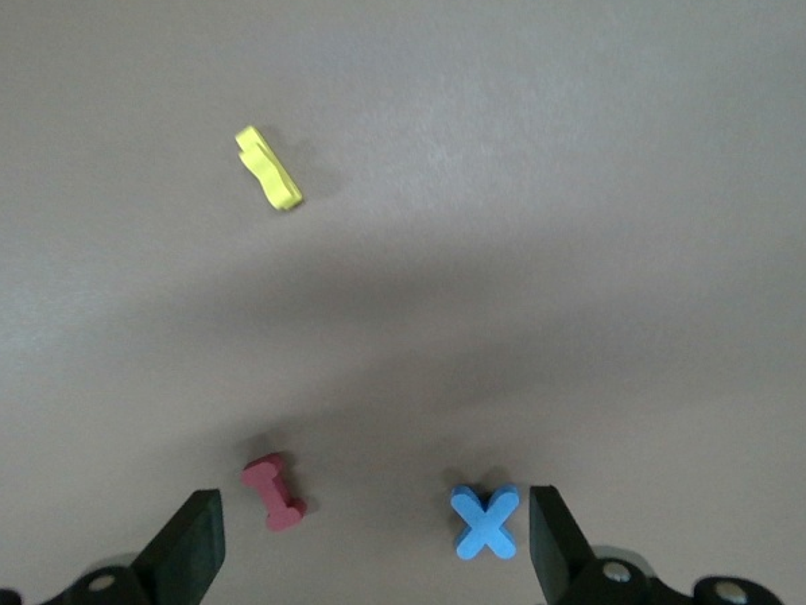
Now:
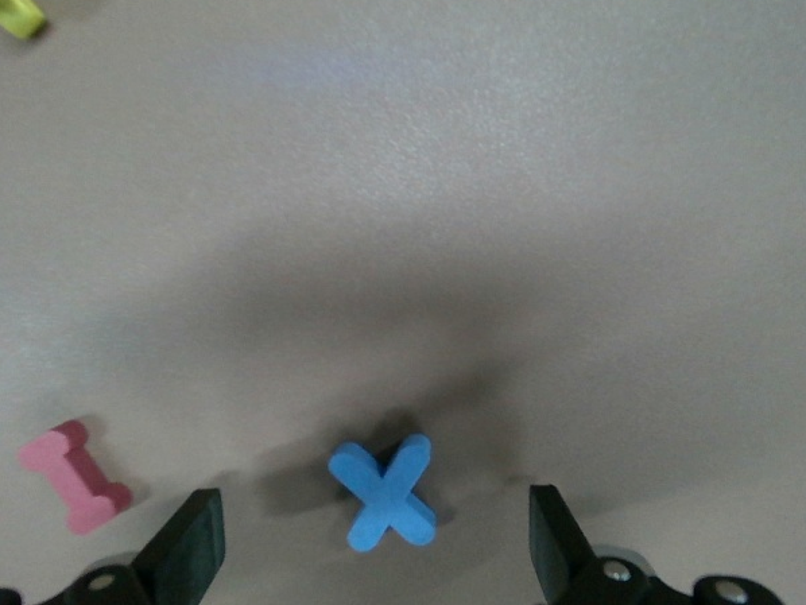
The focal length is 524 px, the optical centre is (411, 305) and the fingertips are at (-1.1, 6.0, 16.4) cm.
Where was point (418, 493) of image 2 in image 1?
[507, 523]
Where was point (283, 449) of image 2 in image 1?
[415, 485]
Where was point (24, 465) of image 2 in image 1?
[244, 482]
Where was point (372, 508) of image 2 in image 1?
[476, 531]
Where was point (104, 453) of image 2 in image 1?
[293, 477]
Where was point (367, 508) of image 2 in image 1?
[472, 531]
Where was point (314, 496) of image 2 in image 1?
[433, 519]
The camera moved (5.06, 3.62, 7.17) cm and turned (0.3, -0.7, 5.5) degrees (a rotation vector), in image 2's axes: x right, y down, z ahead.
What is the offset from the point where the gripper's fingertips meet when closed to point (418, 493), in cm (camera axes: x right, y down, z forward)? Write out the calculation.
In image 1: (507, 523)
Lens distortion: small
Corrected for the turn = (507, 523) rotated by (-0.3, 0.7, -5.5) degrees = (535, 516)
Shift in x = 535 − 418 = 117 px
Pixels from centre = 535 − 411 = 124 px
Depth = (focal length × move right − pixels from centre × move ahead) / shift = (524 × 5.06 − 124 × 7.17) / 117 = (2651.44 − 889.08) / 117 = 1762.36 / 117 = 15.1 cm
Right of the camera = (x − centre x) × depth / focal length = (418 − 411) × 15.1 / 524 = 0.2 cm
Down from the camera = (y − centre y) × depth / focal length = (493 − 305) × 15.1 / 524 = 5.4 cm
From the fingertips = (right, down, depth) − fingertips = (0.2, 5.4, 15.1) − (-1.1, 6.0, 16.4) = (1.3, -0.6, -1.3) cm
Between the fingers? yes
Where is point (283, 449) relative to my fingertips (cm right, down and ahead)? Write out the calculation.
In image 1: (415, 485)
Lens distortion: small
Corrected for the turn = (415, 485) rotated by (-0.3, 0.7, -5.5) degrees = (439, 487)
Shift in x = 439 − 283 = 156 px
Pixels from centre = 439 − 411 = 28 px
Depth = (focal length × move right − pixels from centre × move ahead) / shift = (524 × 5.06 − 28 × 7.17) / 156 = (2651.44 − 200.76) / 156 = 2450.68 / 156 = 15.7 cm
Right of the camera = (x − centre x) × depth / focal length = (283 − 411) × 15.7 / 524 = -3.8 cm
Down from the camera = (y − centre y) × depth / focal length = (449 − 305) × 15.7 / 524 = 4.3 cm
From the fingertips = (right, down, depth) − fingertips = (-3.8, 4.3, 15.7) − (-1.1, 6.0, 16.4) = (-2.7, -1.7, -0.7) cm
Between the fingers? maybe
